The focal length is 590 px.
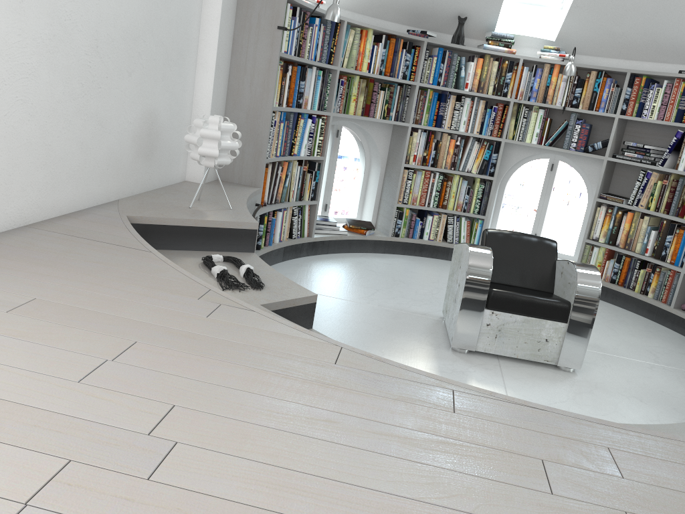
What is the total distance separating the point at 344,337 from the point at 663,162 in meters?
3.31

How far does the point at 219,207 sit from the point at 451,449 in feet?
7.90

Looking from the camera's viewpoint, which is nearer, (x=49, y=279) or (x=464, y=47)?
(x=49, y=279)

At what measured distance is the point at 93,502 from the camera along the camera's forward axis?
1038 mm

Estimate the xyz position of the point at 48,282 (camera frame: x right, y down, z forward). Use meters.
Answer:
(-0.98, 0.14, 1.97)

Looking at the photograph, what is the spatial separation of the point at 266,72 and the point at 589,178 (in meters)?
3.41

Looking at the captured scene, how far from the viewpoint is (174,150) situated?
12.7ft

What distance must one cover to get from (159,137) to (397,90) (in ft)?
8.58

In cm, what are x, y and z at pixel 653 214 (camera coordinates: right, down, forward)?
(268, -21, 510)

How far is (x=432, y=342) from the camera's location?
384 centimetres

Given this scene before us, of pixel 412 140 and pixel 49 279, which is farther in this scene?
pixel 412 140

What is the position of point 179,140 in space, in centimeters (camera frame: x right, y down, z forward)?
(-107, -65, 391)

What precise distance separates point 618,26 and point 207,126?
12.6 ft

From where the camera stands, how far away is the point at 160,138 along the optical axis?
3.64 metres

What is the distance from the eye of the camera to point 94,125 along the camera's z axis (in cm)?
291

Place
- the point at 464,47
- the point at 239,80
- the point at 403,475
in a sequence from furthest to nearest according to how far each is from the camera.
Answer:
the point at 464,47
the point at 239,80
the point at 403,475

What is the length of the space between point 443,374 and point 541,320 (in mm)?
743

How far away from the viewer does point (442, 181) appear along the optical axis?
582 cm

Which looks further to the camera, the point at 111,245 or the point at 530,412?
the point at 111,245

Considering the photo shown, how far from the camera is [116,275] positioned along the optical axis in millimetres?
2132

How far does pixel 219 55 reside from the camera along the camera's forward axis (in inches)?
157

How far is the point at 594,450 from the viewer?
1485 mm

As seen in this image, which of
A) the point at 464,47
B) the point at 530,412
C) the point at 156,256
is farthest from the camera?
the point at 464,47
